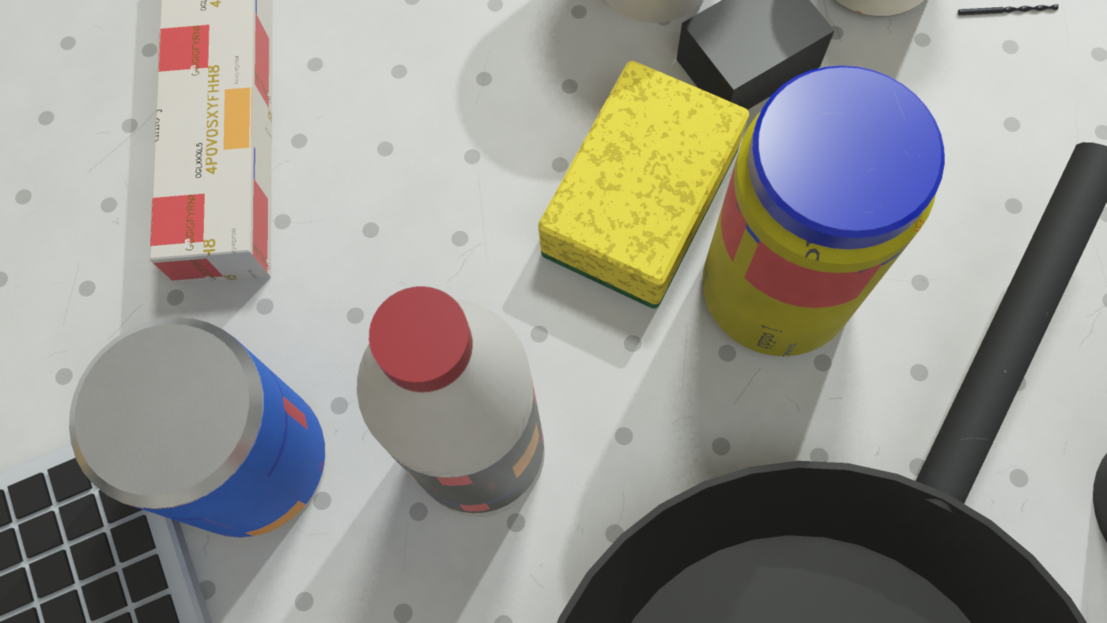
Find the distance between the can at (195,430) and the camera. In meters, please.
0.396

Estimate how far from the lens the bottle at (452,400) is. In meters, please.
0.338

which one is more distant the spot at (866,71) or the spot at (738,500)
spot at (738,500)

Give me the range from the camera to the sponge at (641,183). In meters, please.
0.499

Find the distance between the spot at (62,621) and the camera. In meters, please.
0.466

Let me know the depth of the spot at (681,183). In meters, please.
0.499

If I'm looking through this camera, how far away is the spot at (1011,561), in meters?
0.441

Can you tell how far the spot at (951,413) is from the camera, in meters?
0.457

